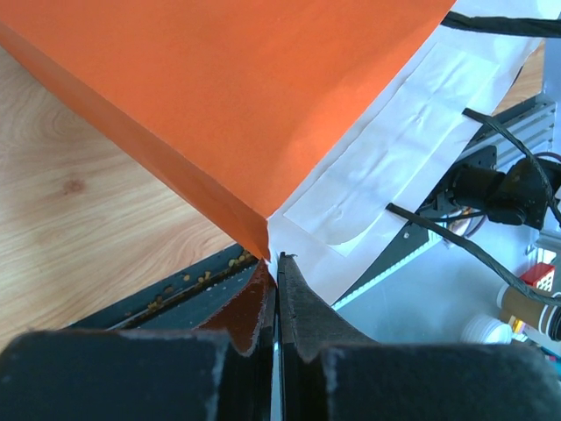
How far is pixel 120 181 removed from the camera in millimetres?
329

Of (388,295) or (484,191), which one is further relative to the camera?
(388,295)

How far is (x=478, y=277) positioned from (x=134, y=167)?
66.3cm

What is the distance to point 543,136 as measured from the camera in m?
0.727

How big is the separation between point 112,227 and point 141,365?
33.3 cm

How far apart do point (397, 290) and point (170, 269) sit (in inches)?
14.57

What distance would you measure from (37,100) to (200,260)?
8.24 inches

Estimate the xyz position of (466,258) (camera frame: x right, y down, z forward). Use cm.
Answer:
(33.8, 8.7, 68.2)

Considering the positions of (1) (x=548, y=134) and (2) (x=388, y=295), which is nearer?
(2) (x=388, y=295)

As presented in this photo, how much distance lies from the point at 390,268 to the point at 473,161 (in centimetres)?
21.4

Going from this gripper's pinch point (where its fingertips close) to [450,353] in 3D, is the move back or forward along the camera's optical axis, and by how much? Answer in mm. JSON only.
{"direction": "back", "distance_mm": 116}

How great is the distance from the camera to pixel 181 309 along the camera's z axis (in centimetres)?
39.6

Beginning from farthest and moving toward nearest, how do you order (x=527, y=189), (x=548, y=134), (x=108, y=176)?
1. (x=548, y=134)
2. (x=527, y=189)
3. (x=108, y=176)

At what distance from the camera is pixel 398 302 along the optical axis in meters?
0.600

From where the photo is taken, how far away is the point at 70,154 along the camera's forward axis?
0.996 feet

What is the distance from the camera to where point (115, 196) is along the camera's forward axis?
0.330 m

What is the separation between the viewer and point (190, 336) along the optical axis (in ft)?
0.111

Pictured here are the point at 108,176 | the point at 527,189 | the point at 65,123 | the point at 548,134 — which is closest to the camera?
the point at 65,123

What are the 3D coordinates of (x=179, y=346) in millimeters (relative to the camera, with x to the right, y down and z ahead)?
(-9, 12, 33)

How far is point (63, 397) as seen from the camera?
3.0 cm

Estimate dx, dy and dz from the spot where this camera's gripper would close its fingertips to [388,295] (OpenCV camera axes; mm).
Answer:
(168, 112, 432)

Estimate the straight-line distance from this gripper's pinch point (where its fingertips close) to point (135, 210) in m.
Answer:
0.234

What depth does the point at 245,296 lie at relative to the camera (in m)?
0.098

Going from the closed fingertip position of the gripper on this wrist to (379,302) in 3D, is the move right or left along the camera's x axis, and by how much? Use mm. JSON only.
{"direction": "right", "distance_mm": 153}

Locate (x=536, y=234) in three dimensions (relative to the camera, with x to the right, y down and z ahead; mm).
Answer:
(558, 53, 817)

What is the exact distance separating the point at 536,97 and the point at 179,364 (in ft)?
2.814

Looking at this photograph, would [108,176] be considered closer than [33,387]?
No
